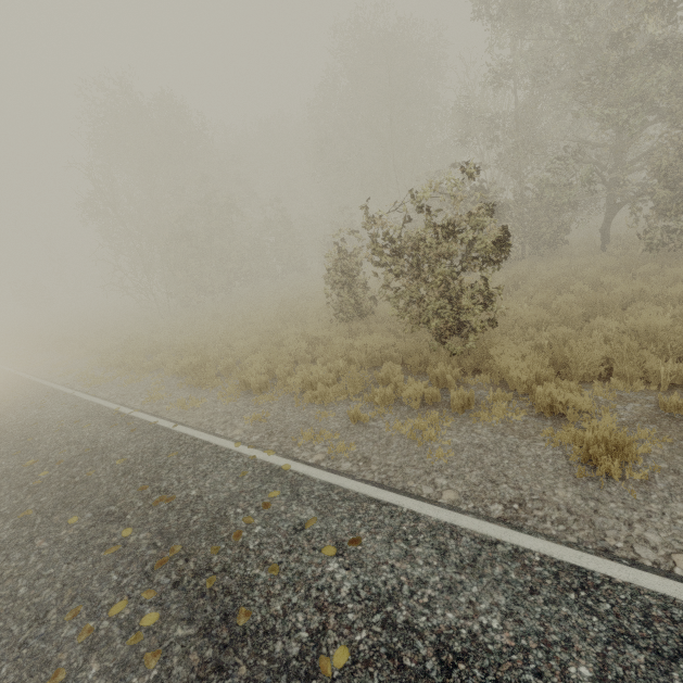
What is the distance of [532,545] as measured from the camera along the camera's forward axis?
3.12 m

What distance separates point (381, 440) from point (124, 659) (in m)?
3.63

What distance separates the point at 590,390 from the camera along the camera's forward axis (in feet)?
18.5

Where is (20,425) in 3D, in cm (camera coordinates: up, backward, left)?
(-199, -834, 765)

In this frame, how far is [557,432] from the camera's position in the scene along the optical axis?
15.1ft

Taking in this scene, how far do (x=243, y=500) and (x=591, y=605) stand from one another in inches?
140

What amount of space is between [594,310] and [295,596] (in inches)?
361

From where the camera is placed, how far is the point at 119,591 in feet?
11.1

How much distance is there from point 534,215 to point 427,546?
52.3 ft

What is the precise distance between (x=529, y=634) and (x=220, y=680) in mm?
2230

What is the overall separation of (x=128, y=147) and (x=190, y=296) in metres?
11.4

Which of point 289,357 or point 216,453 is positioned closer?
point 216,453

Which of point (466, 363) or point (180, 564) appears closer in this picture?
point (180, 564)

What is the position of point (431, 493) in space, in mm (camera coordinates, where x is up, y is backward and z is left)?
(-1793, -4092, -1066)

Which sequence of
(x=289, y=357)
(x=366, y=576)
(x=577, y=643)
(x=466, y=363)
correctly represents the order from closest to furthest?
(x=577, y=643) < (x=366, y=576) < (x=466, y=363) < (x=289, y=357)

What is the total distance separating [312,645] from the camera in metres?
2.63

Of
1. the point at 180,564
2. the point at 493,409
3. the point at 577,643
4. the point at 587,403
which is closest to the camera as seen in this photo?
the point at 577,643

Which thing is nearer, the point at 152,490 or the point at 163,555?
the point at 163,555

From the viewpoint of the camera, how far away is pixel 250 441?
6.00 meters

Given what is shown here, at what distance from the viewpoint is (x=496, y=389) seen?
6173mm

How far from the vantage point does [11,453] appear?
6884 mm

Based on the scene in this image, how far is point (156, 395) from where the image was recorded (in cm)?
879

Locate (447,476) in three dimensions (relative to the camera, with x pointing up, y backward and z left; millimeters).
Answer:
(-1694, -4362, -1342)
